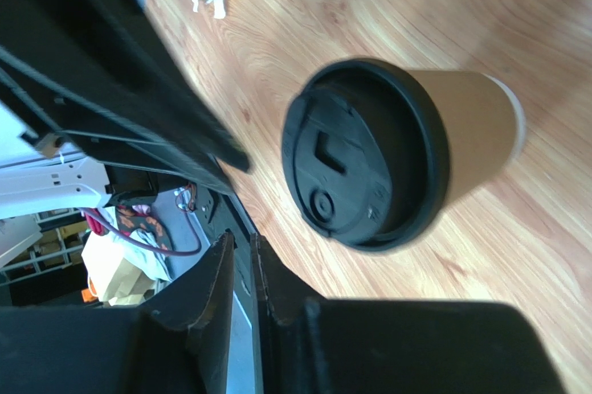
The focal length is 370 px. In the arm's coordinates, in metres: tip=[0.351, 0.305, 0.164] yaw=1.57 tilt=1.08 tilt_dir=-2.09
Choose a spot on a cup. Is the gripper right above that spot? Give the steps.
Cup: pixel (472, 121)
Spot straight below the gripper: (327, 210)
Offset right in the picture ≈ 0.032 m
Offset up in the picture ≈ 0.042 m
Picture right, in the arm's axes = (cos(yaw), sin(yaw)) = (cos(1.57), sin(1.57)) = (0.001, 1.000)
Picture up, in the arm's axes = (-sin(yaw), cos(yaw)) = (-1.000, 0.001)
Move = offset right * picture right + offset up * picture up = 0.032 * (0.001, 1.000) + 0.042 * (-1.000, 0.001) = (-0.042, 0.032) m
New position = tip + move = (0.351, 0.305) + (-0.042, 0.032) = (0.309, 0.337) m
Distance to move = sqrt((-0.042)^2 + 0.032^2) = 0.053 m
Lined up (within 0.02 m)? 0.053 >= 0.02, so no
